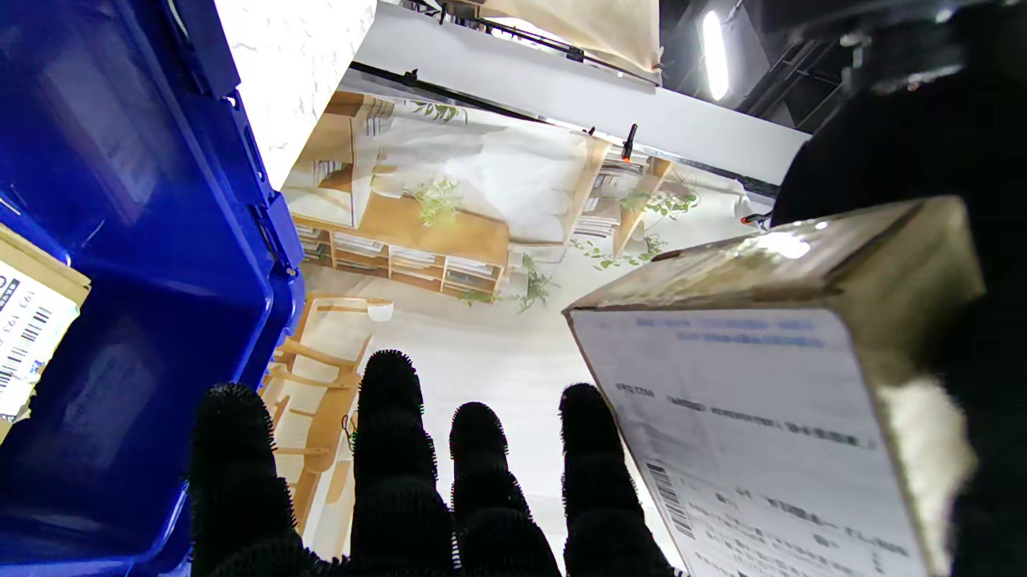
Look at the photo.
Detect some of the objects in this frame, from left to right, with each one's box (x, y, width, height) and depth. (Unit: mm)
- blue plastic bin: [0, 0, 304, 575]; 204 mm
- wooden bookshelf: [294, 195, 215, 102]; 1023 mm
- wooden bookshelf: [613, 156, 59, 100]; 1274 mm
- fluorescent tube light: [702, 10, 27, 90]; 2524 mm

